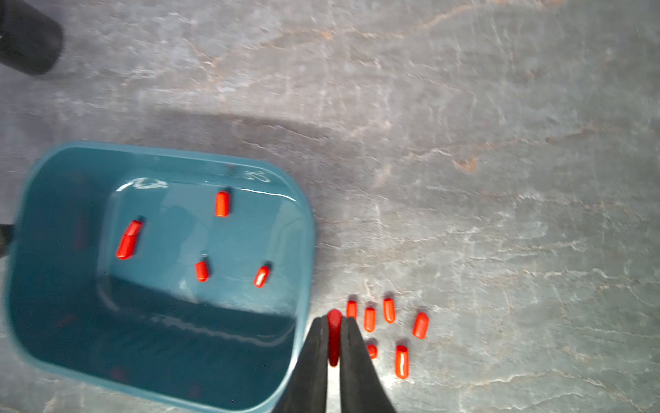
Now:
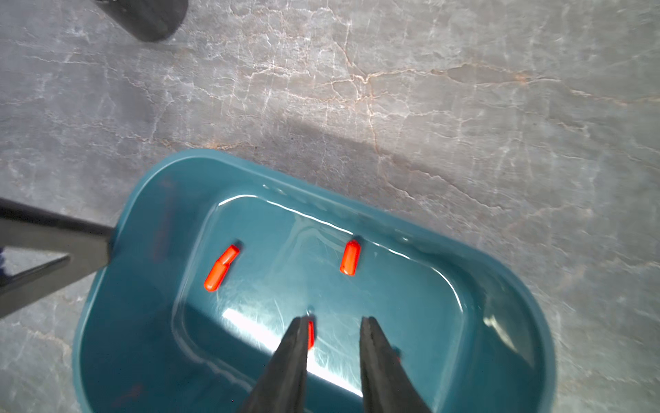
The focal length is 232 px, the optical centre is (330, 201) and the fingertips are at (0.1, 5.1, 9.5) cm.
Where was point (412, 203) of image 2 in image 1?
[263, 151]
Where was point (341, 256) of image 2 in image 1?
[215, 204]
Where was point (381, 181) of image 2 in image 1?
[237, 141]
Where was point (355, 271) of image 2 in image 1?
[228, 212]
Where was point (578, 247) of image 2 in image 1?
[383, 152]
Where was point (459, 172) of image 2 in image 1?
[293, 118]
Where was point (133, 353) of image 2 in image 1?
[60, 314]
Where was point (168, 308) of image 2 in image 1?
[91, 282]
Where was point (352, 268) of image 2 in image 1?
[224, 211]
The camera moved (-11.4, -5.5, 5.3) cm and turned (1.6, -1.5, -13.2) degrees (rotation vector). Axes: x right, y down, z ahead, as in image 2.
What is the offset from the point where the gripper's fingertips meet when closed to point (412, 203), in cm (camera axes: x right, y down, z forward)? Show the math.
In image 1: (263, 151)
Lens distortion: small
Without the rotation = (263, 151) rotated by (-1.6, 1.5, 13.2) degrees = (282, 145)
Shift in x = 282 - 412 = -130 px
Pixels from centre = 282 - 330 = -48 px
Depth = (focal length * move right - pixels from centre * move ahead) / shift = (232 * (-11.4) - (-48) * 5.3) / (-130) = (-2644.8 - (-254.4)) / (-130) = -2390.4 / (-130) = 18.4 cm
Right of the camera = (x - centre x) * depth / focal length = (412 - 330) * 18.4 / 232 = 6.5 cm
Down from the camera = (y - centre y) * depth / focal length = (203 - 201) * 18.4 / 232 = 0.2 cm
From the fingertips = (right, down, depth) - fingertips = (6.5, 0.2, 18.4) - (0.1, 5.1, 9.5) = (6.4, -4.9, 8.9) cm
Between the fingers? no
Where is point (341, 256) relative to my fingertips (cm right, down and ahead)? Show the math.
In image 1: (215, 204)
Lens distortion: small
Without the rotation = (215, 204) rotated by (-1.6, 1.5, 13.2) degrees = (224, 185)
Shift in x = 224 - 341 = -117 px
Pixels from centre = 224 - 330 = -106 px
Depth = (focal length * move right - pixels from centre * move ahead) / shift = (232 * (-11.4) - (-106) * 5.3) / (-117) = (-2644.8 - (-561.8)) / (-117) = -2083 / (-117) = 17.8 cm
Right of the camera ≈ 0.8 cm
Down from the camera ≈ 4.0 cm
From the fingertips = (right, down, depth) - fingertips = (0.8, 4.0, 17.8) - (0.1, 5.1, 9.5) = (0.7, -1.1, 8.3) cm
Between the fingers? no
